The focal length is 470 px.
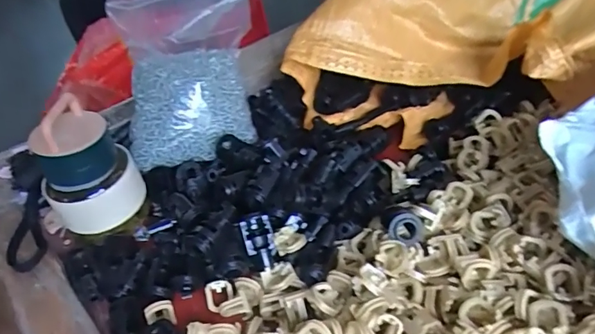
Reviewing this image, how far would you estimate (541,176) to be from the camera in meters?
0.39

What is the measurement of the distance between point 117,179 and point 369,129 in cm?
26.9

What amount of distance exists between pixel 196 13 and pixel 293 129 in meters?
0.17

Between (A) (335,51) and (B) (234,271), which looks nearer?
(B) (234,271)

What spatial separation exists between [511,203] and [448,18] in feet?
0.78

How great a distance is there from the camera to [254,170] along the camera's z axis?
422mm

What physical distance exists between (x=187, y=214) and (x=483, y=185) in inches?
10.26

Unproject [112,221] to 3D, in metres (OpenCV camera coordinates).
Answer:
(-0.165, 0.049, 0.418)

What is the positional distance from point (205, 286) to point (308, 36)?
0.28m

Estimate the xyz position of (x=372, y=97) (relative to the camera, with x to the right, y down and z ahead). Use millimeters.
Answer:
(92, -85, 568)

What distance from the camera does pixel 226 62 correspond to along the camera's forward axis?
501 millimetres

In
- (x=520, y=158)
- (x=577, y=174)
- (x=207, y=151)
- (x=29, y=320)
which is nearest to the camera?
(x=577, y=174)

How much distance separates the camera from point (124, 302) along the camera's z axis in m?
0.38

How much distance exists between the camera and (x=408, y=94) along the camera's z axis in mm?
537

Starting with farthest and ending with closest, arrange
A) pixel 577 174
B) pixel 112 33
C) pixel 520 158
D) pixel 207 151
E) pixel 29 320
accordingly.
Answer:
1. pixel 112 33
2. pixel 207 151
3. pixel 520 158
4. pixel 29 320
5. pixel 577 174

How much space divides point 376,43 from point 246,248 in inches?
10.44

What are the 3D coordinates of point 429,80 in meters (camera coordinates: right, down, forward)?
(0.138, -0.091, 0.489)

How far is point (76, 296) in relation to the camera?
394 mm

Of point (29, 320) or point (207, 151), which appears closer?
point (29, 320)

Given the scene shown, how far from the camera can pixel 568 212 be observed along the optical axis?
0.31 m

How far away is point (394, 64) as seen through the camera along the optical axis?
49.2 centimetres

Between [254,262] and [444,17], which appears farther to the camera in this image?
[444,17]

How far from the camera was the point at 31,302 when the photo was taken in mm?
393
